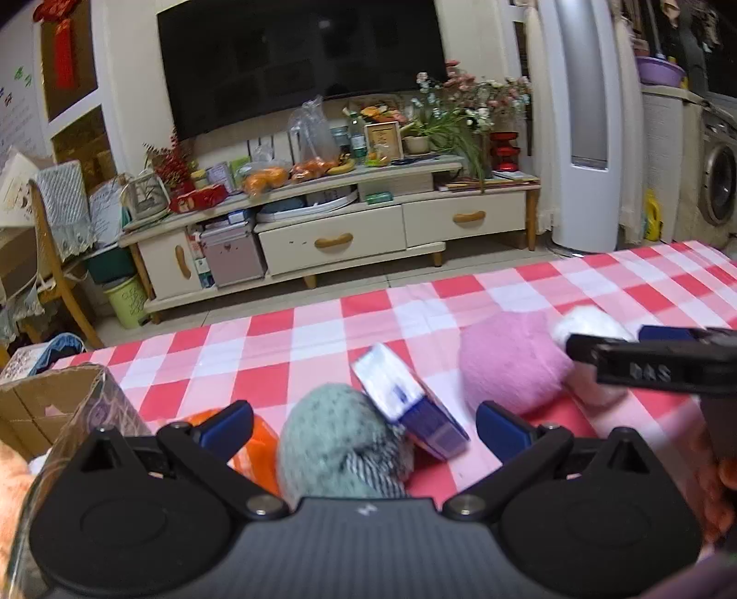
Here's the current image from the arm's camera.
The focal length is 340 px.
| depth of the point at x=191, y=104 | 43.2 inches |
| depth reading for the point at x=472, y=435 | 8.5 inches |
| 3D distance between the point at x=601, y=501 and the point at x=376, y=141 | 54.7 inches |
| depth of the point at x=320, y=47 | 41.4 inches |
| depth of the point at x=235, y=138 | 49.7 inches |
| d(the point at x=320, y=47, the point at x=235, y=138) | 21.3 inches |
| depth reading for the point at x=376, y=141 | 48.0 inches |
